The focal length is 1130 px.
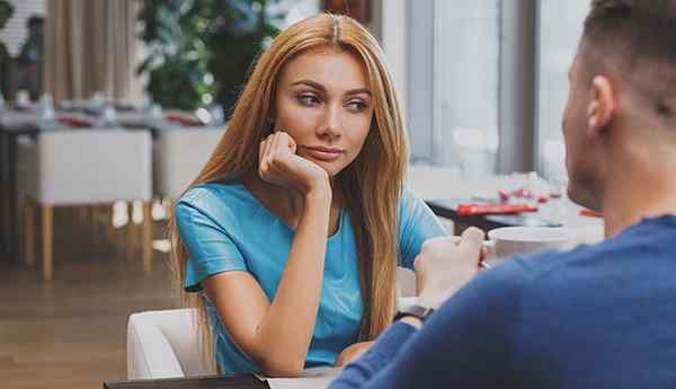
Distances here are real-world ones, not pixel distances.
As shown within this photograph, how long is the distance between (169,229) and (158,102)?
8.56 metres

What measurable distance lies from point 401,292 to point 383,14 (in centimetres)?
596

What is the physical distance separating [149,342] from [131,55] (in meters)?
12.2

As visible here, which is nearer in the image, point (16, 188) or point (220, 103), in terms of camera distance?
point (16, 188)

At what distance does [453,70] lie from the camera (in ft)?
24.6

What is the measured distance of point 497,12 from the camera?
256 inches

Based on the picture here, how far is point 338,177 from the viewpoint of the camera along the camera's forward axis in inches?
81.9

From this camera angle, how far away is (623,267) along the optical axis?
2.83ft

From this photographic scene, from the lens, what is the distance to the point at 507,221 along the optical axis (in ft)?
10.5

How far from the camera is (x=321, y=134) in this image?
191 centimetres

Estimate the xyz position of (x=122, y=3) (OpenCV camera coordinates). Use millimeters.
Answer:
(-2621, -2313, 13680)

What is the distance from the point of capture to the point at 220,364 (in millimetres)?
1957

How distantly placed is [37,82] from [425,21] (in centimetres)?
622

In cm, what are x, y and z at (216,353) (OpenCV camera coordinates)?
(-21, 28, 197)

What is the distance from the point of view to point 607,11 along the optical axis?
92cm

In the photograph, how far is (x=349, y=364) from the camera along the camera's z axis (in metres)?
1.07

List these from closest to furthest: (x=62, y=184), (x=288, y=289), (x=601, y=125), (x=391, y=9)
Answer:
1. (x=601, y=125)
2. (x=288, y=289)
3. (x=62, y=184)
4. (x=391, y=9)

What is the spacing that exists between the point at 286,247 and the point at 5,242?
6379 millimetres

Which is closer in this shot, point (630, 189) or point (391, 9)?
point (630, 189)

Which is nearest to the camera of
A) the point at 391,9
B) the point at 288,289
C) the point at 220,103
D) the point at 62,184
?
the point at 288,289

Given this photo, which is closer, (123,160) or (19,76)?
(123,160)

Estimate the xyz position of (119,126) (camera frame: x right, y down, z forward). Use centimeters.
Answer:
(-160, -50, 827)

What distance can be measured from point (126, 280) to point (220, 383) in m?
5.27
